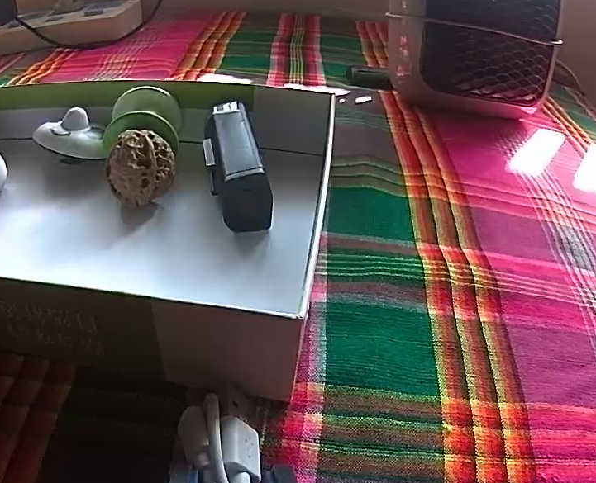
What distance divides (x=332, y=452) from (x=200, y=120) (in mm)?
174

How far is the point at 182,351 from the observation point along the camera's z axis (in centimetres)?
13.0

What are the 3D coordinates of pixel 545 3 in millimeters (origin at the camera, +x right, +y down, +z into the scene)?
(159, -159, 273)

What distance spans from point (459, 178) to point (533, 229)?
0.153 ft

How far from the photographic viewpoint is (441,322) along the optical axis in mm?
172

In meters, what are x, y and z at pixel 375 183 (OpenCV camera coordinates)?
(0.037, -0.028, 0.238)

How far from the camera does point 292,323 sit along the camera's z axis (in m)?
0.12

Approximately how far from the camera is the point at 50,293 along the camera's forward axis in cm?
12.2

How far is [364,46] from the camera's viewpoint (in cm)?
43.6

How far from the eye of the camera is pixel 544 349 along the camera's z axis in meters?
0.17

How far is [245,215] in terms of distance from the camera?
7.65 inches

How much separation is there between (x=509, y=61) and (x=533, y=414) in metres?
0.24

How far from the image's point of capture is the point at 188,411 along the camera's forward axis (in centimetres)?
12.8

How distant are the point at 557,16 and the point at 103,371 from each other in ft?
1.08

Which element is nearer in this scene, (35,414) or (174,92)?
(35,414)

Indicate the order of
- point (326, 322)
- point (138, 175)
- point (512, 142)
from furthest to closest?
point (512, 142) > point (138, 175) > point (326, 322)

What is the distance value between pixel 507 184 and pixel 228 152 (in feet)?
0.51

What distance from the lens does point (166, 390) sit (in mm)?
141

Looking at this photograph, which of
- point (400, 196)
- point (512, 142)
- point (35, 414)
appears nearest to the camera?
point (35, 414)

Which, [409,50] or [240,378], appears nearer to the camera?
[240,378]

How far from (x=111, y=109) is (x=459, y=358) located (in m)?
0.20

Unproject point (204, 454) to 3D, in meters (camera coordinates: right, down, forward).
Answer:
(-0.022, 0.052, 0.114)

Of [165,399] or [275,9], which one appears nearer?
[165,399]
